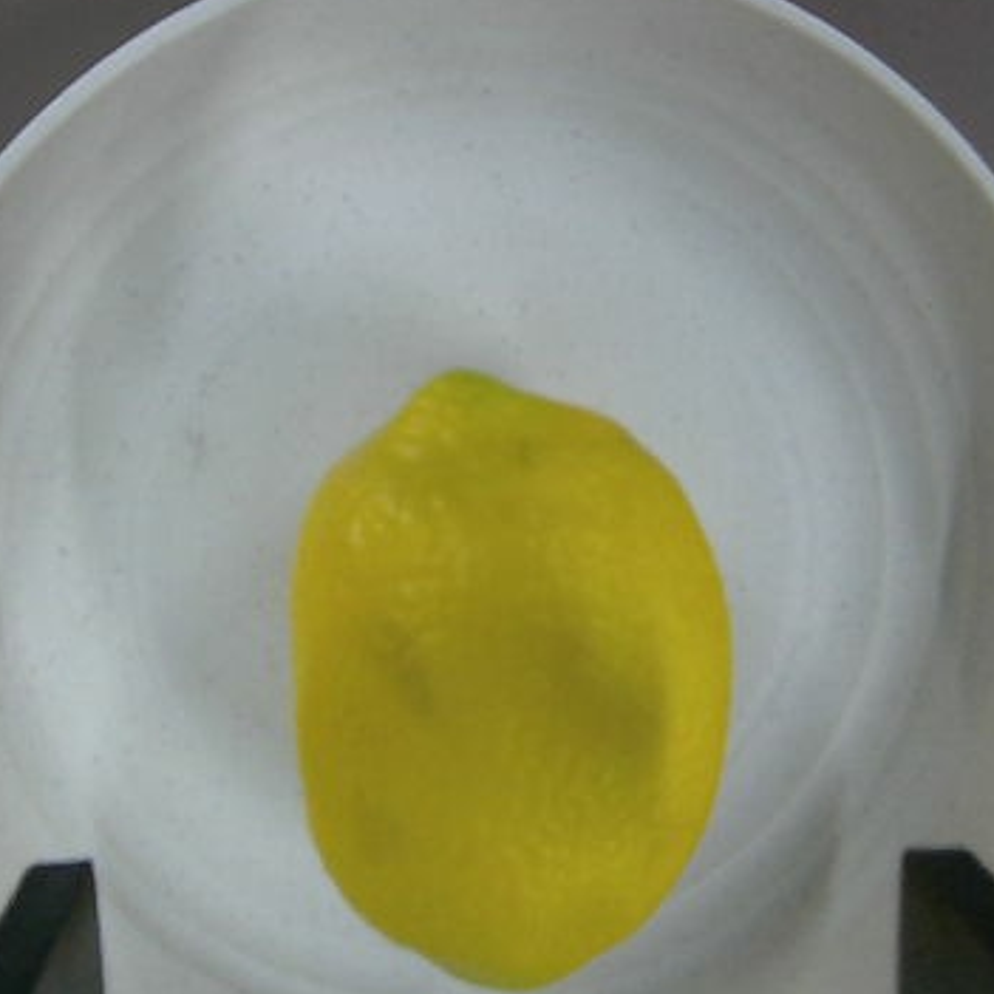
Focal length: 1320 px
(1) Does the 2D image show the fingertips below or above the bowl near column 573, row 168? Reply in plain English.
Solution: In the 2D image, the fingertips are below the bowl near column 573, row 168.
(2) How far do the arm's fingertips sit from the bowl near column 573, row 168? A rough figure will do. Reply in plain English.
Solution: The separation between the fingertips and the bowl near column 573, row 168 measures 114 mm.
